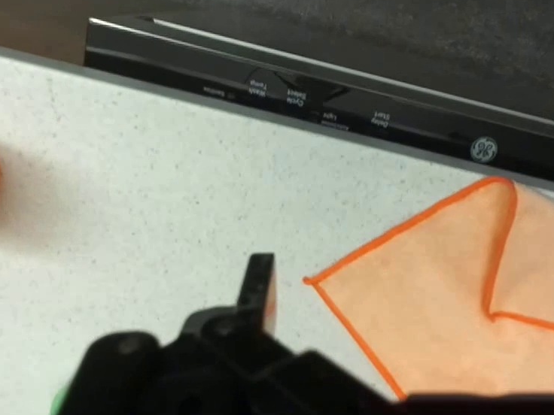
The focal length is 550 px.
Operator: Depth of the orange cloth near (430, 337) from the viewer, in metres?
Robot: 0.42m
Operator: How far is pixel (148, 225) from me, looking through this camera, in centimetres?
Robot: 41cm
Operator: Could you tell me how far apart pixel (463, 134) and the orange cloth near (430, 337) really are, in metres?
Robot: 0.16m
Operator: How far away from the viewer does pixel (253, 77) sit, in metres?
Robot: 0.43m
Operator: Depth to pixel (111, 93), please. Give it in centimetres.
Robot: 38cm
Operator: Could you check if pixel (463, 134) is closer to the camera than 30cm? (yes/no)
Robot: no
